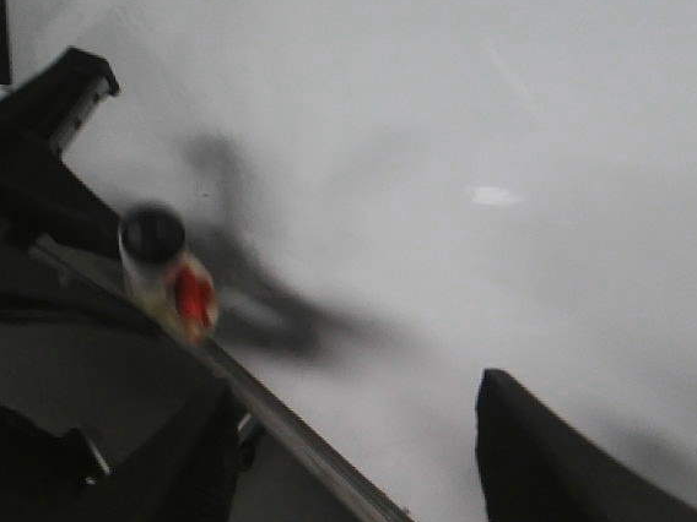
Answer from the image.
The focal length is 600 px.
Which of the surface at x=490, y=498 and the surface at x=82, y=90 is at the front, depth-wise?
surface at x=490, y=498
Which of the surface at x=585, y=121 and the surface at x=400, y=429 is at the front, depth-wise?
surface at x=585, y=121
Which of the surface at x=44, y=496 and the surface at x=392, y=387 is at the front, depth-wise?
surface at x=392, y=387
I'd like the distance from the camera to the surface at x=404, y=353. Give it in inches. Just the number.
9.5
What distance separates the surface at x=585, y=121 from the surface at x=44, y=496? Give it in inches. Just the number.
19.0
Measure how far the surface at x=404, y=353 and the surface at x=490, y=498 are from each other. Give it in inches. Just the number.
5.3
